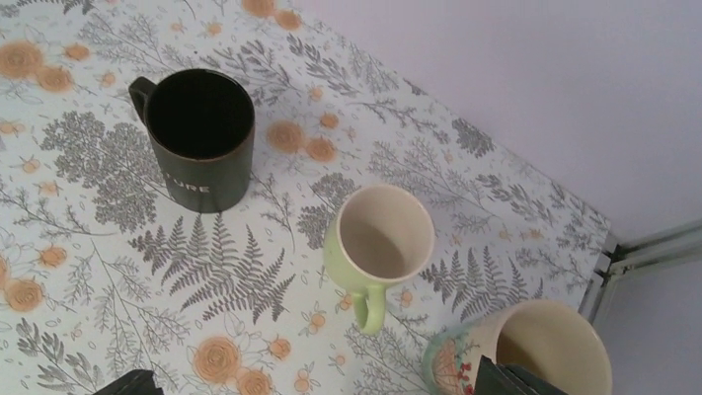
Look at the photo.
- If you pan a magnifier upward starting at the photo's bottom edge, which of the black cup or the cream mug at pixel (537, 335) does it pass over first?
- the cream mug
- If a cloth is pulled across the picture starting from the left edge, which gets covered first: the green mug at pixel (380, 232) or the cream mug at pixel (537, 335)?
- the green mug
- After mirroring the image horizontally, which of the two has the smaller x coordinate, the green mug at pixel (380, 232) or the cream mug at pixel (537, 335)?
- the cream mug
- As a diptych made by cutting this image in two, which panel omits the black cup, right or left?
- right
